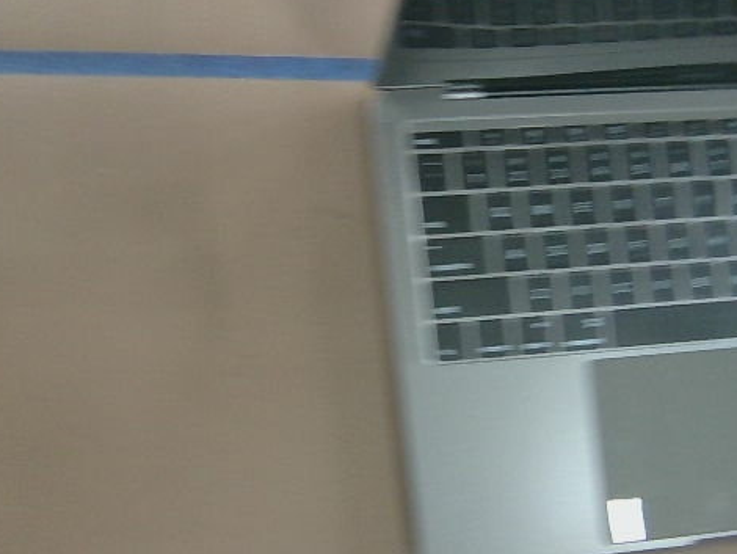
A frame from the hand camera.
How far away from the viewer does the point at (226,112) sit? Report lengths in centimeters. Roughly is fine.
32 cm
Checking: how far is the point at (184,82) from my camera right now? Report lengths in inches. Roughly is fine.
13 in
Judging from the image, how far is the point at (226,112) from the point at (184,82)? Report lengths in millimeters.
22 mm
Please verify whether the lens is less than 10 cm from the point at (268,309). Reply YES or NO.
NO
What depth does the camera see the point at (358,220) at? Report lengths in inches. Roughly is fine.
13 in
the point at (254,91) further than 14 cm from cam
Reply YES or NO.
YES
